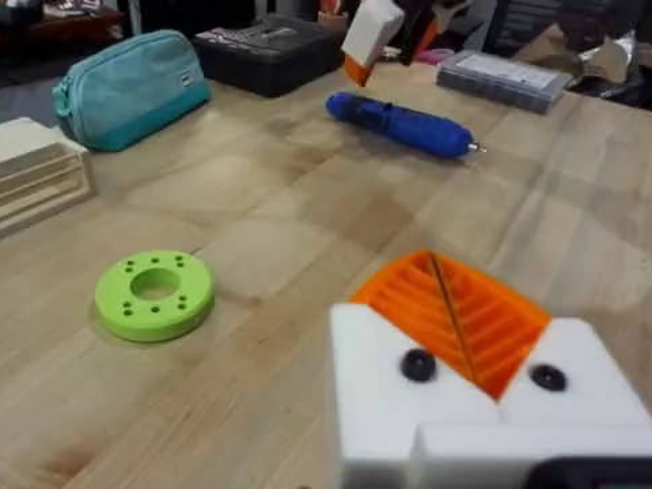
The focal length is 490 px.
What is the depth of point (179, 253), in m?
0.415
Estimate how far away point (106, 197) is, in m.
0.512
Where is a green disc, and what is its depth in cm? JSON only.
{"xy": [154, 291], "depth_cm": 40.2}
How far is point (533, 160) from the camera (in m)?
0.639
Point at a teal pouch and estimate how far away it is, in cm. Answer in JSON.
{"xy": [136, 86], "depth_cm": 60.3}
